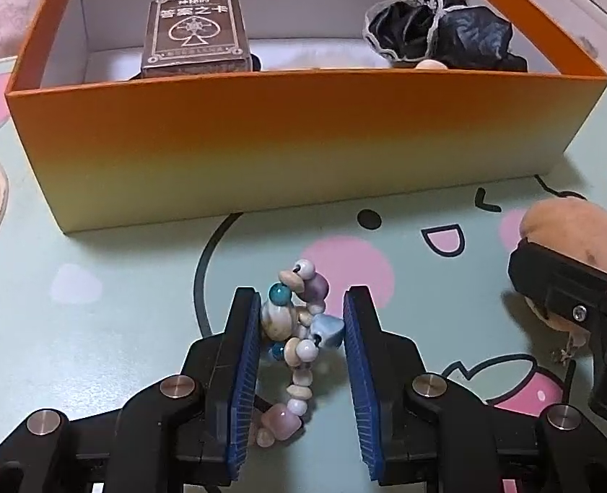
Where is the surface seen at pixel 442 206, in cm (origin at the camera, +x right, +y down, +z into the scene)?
(6.1, -1.6, 18.8)

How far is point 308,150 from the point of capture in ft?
0.489

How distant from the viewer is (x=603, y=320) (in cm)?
10.1

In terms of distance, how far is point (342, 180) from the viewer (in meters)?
0.170

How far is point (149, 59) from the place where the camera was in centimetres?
14.2

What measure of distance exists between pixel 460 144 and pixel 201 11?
121 mm

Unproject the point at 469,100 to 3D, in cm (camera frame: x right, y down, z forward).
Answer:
(6.0, -5.1, 14.6)

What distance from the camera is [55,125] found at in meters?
0.111

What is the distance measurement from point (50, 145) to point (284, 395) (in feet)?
0.344

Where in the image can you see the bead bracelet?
(295, 346)

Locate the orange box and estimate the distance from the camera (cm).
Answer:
(309,123), 13.7 cm

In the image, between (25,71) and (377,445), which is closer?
(377,445)

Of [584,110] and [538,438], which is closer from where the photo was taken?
[538,438]

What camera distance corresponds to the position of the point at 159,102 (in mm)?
115

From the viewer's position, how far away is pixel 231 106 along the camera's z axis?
0.406 feet

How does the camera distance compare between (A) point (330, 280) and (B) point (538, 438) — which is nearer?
(B) point (538, 438)

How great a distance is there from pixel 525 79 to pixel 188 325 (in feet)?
0.490

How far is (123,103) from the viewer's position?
0.112 meters

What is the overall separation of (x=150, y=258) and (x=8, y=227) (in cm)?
6.4
